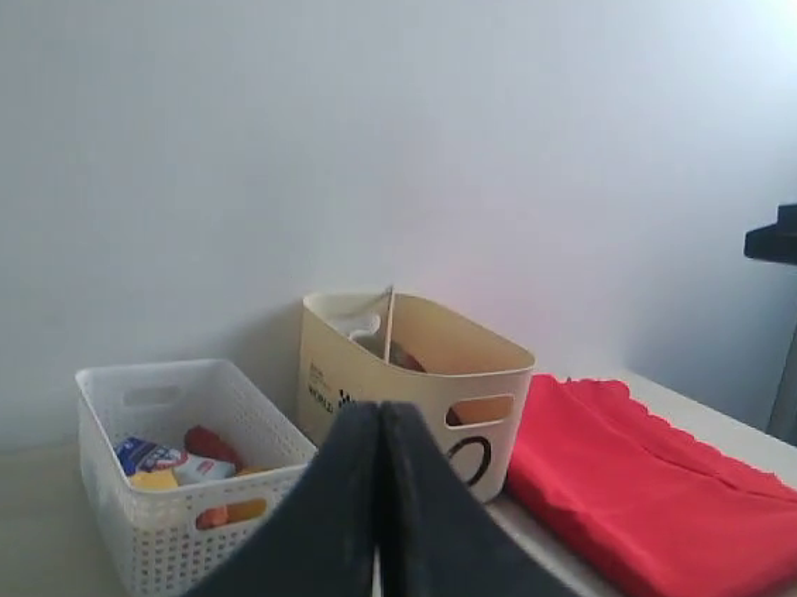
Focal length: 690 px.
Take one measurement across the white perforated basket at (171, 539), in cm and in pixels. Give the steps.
Real size ≈ 16.9 cm
Edge pixels: (96, 518), (244, 377)
Apparent size = √((244 - 96)² + (518 - 377)²) = 204 px
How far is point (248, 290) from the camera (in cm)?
70.6
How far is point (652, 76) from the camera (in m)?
0.917
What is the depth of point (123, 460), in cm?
55.3
